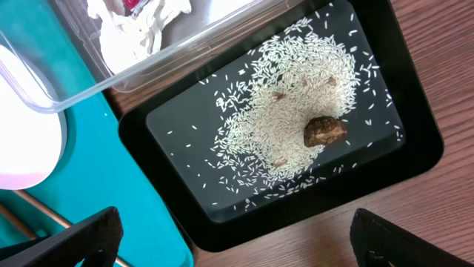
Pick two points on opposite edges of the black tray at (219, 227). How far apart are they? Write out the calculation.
Actual size ≈ 27.5 cm
Edges: (145, 172), (413, 67)
Size in the image = √((413 − 145)² + (172 − 67)²) = 288 px
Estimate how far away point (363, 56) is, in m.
0.233
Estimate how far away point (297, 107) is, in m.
0.253
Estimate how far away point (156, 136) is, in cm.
28.4
